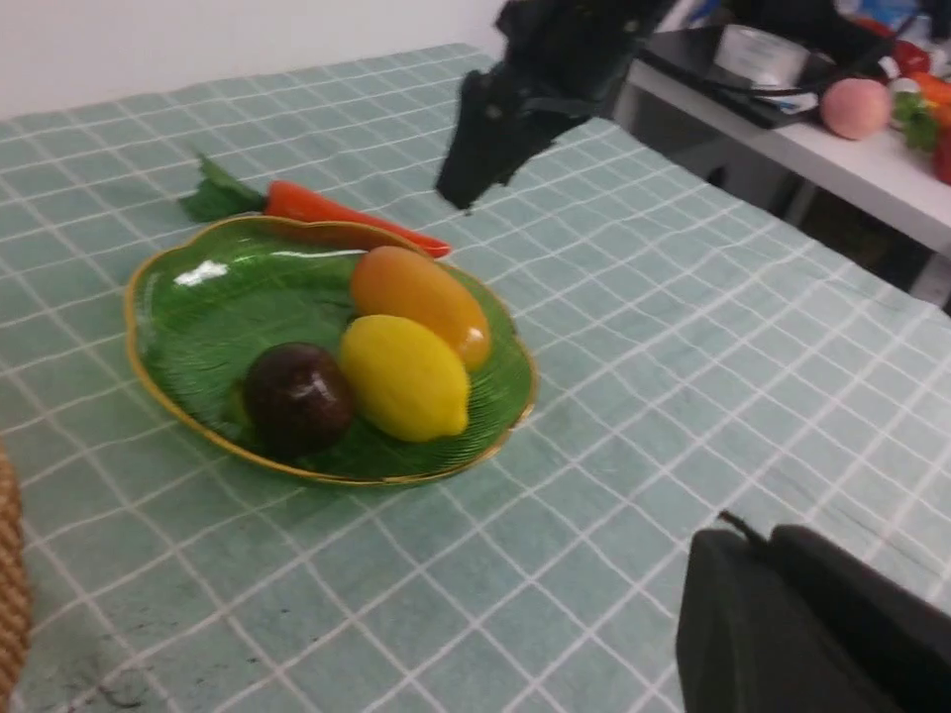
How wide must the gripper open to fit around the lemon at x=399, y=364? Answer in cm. 7.0
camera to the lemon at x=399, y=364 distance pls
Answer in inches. 19.7
